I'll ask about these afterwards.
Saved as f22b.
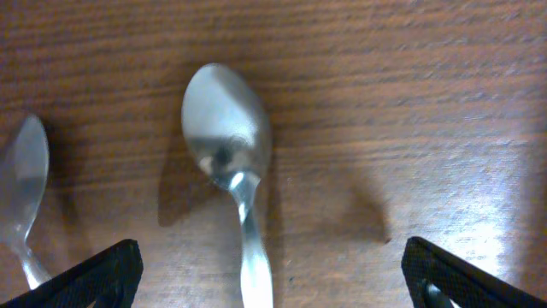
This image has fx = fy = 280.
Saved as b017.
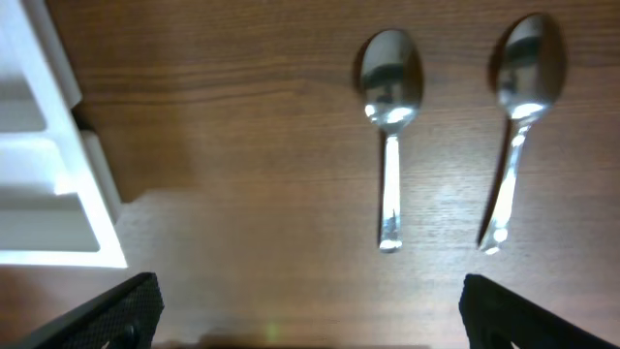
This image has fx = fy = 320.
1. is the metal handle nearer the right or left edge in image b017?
right
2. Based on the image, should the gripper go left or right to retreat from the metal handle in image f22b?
right
